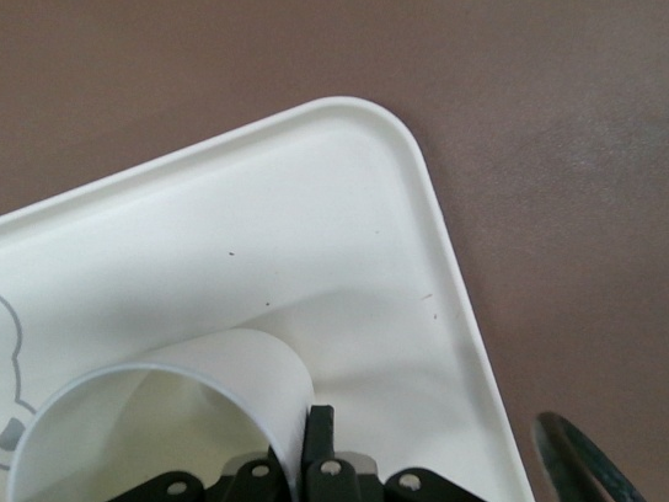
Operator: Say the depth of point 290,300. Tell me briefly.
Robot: Somewhere near 19.4 cm.
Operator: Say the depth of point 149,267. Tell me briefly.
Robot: Somewhere near 19.9 cm.
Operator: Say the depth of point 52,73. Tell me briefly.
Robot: Somewhere near 20.2 cm.
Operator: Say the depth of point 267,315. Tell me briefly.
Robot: Somewhere near 19.5 cm.
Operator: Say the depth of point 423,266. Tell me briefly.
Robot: Somewhere near 18.9 cm.
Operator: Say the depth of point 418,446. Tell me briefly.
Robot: Somewhere near 19.1 cm.
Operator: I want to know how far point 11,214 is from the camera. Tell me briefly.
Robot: Maybe 19.6 cm.
